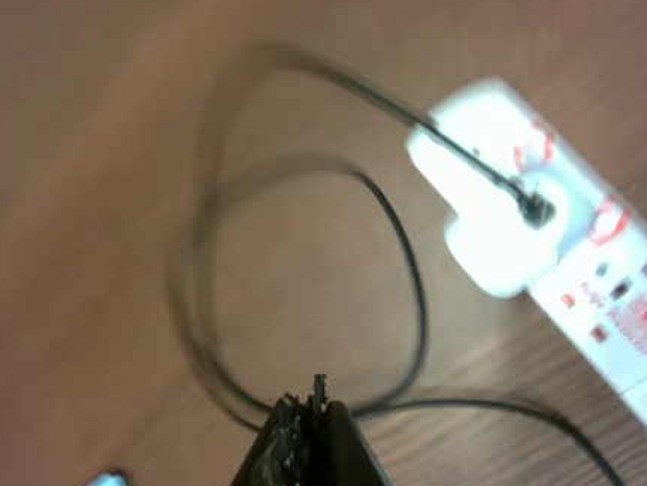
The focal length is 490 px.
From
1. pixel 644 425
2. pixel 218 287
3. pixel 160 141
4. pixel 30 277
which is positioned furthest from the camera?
pixel 30 277

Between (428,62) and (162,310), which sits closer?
(428,62)

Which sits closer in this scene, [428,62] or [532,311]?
[532,311]

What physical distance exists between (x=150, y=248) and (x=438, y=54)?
0.855 feet

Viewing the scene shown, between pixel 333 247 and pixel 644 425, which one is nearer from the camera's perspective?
pixel 644 425

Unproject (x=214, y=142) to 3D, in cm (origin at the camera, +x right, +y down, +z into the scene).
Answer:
(-8.3, -7.6, 37.1)

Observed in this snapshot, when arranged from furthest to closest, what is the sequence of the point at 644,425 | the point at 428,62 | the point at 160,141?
the point at 160,141 → the point at 428,62 → the point at 644,425

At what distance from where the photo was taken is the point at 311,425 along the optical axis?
8.3 centimetres

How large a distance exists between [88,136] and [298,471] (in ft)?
1.409

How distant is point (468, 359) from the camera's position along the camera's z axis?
0.293 m

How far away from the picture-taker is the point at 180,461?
37.3 cm

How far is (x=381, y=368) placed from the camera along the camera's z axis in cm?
31.4

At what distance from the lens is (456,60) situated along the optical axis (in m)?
0.302

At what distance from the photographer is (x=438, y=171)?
0.918ft

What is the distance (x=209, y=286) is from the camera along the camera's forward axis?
36.8cm

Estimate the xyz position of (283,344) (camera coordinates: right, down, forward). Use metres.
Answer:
(-0.028, 0.072, 0.342)

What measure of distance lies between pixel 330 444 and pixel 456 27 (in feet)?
0.966

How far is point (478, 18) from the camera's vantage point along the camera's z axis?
0.976ft

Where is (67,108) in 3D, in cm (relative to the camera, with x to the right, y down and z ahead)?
(-23.1, -12.2, 43.5)

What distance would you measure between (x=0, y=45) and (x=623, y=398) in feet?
1.600

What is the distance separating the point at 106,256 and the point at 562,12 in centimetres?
37.6

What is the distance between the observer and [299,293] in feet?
1.110

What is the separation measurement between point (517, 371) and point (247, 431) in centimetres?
19.2
